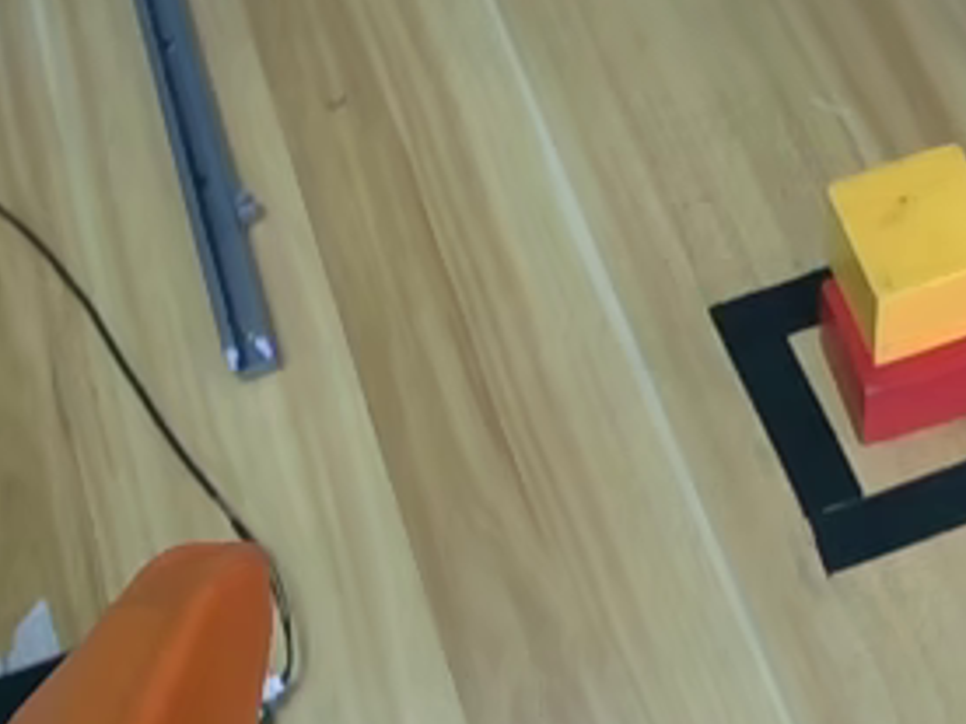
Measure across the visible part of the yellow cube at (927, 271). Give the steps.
Actual size ≈ 5.1 cm
Opposite edges: (891, 166), (952, 341)
Size in pixels = √((952 − 891)² + (341 − 166)²) = 185 px
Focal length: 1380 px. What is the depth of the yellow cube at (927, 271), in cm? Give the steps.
Depth = focal length × actual size ÷ size in pixels = 1380 × 5.1 ÷ 185 = 38.0 cm
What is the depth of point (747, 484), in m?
0.43
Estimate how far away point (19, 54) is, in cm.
53.9
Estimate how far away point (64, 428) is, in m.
0.47
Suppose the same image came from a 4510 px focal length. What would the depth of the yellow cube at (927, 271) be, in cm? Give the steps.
Depth = focal length × actual size ÷ size in pixels = 4510 × 5.1 ÷ 185 = 124.3 cm
